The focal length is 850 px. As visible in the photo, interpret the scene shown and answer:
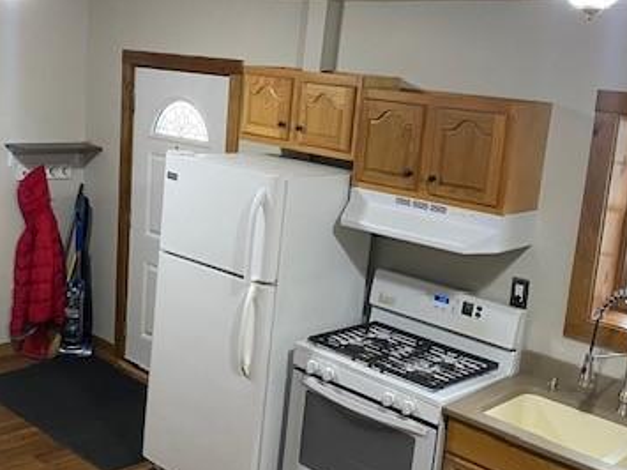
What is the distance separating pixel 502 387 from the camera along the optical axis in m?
3.44

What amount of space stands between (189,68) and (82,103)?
1.10m

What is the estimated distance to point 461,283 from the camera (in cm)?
376

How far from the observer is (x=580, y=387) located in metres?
3.41

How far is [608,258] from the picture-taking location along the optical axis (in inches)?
136

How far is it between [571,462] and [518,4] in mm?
1762

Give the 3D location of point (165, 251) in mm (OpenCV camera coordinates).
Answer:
(-701, 80, 3953)

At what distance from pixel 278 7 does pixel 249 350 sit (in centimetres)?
178

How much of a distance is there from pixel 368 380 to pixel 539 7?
1.61 m

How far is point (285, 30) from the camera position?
14.0 ft

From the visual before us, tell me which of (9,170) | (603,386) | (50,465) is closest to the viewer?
(603,386)

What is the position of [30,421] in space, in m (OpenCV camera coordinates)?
(-1.53, 1.01, 4.48)

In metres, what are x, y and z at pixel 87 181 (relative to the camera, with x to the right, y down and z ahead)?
(-1.49, -0.36, 5.47)

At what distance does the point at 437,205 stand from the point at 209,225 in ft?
3.24

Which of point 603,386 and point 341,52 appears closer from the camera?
point 603,386

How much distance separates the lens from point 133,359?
5306 millimetres

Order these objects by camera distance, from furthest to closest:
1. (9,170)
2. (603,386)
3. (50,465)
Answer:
1. (9,170)
2. (50,465)
3. (603,386)

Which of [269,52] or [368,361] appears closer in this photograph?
[368,361]

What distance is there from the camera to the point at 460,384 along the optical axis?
338 centimetres

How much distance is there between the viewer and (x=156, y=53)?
192 inches

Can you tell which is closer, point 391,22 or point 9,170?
point 391,22

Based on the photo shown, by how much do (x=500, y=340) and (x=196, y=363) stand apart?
1.33 metres

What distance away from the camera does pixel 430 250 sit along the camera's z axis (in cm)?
384
